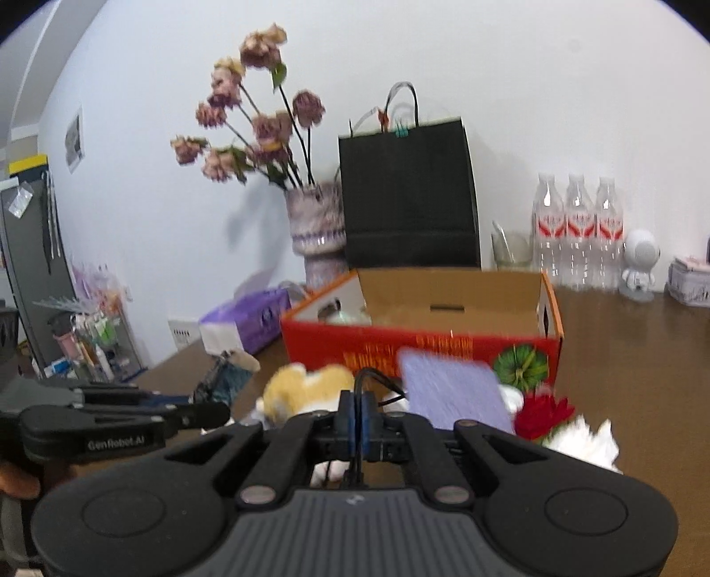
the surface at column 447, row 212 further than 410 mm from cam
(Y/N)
Y

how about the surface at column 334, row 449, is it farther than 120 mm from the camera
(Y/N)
N

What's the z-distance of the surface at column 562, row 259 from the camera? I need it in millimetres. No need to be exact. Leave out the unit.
540

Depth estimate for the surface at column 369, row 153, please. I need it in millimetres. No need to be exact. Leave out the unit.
571

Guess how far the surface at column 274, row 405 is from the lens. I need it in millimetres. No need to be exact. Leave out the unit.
309

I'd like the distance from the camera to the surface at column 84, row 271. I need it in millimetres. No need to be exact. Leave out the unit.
1567

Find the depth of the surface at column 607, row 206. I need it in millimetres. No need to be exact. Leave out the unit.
456

